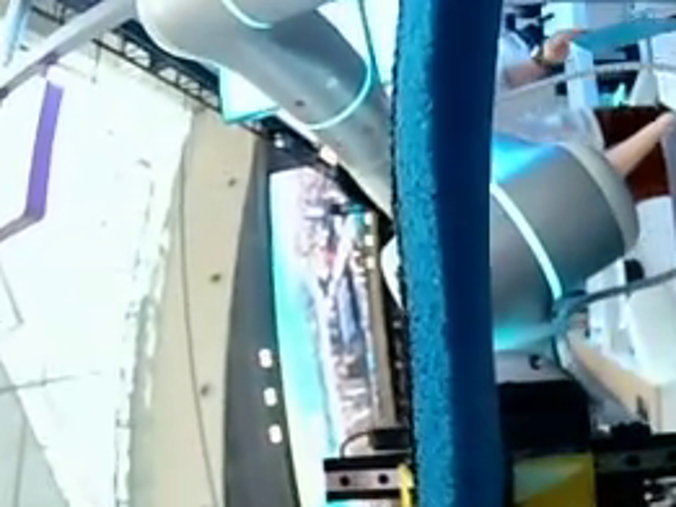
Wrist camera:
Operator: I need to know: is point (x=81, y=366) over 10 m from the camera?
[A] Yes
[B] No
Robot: B
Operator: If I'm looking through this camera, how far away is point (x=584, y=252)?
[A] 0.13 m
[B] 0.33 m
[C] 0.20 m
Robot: B
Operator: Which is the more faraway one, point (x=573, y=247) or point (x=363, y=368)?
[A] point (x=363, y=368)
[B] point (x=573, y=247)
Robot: A
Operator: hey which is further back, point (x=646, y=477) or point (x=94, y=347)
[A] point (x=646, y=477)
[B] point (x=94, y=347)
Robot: B
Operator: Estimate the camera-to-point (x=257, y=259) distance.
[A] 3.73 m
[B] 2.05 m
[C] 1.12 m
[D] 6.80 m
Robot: D
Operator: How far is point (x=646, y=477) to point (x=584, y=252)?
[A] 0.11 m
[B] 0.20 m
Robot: B
